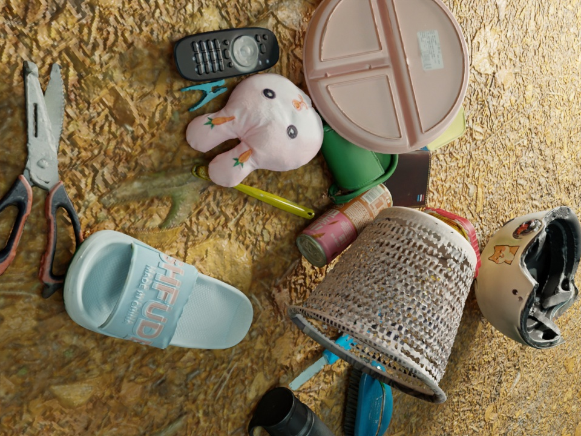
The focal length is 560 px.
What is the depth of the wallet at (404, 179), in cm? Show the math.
Endpoints: (414, 151), (414, 208)
Physical size: about 9.0 cm
Apparent size = 208 - 151 = 57 px
Distance = focal length * physical size / apparent size = 560 * 9.0 / 57 = 88.4 cm
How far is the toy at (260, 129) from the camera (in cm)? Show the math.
Endpoints: (208, 176), (315, 109)
Physical size: about 14.7 cm
Apparent size = sqrt((315 - 208)^2 + (176 - 109)^2) = 126 px
Distance = focal length * physical size / apparent size = 560 * 14.7 / 126 = 65.3 cm
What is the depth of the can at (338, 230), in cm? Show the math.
Endpoints: (304, 257), (385, 186)
Physical size: about 15.2 cm
Apparent size = sqrt((385 - 304)^2 + (257 - 186)^2) = 108 px
Distance = focal length * physical size / apparent size = 560 * 15.2 / 108 = 78.8 cm
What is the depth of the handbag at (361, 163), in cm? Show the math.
Endpoints: (333, 129), (334, 203)
Physical size: about 10.1 cm
Apparent size = sqrt((334 - 333)^2 + (203 - 129)^2) = 74 px
Distance = focal length * physical size / apparent size = 560 * 10.1 / 74 = 76.4 cm
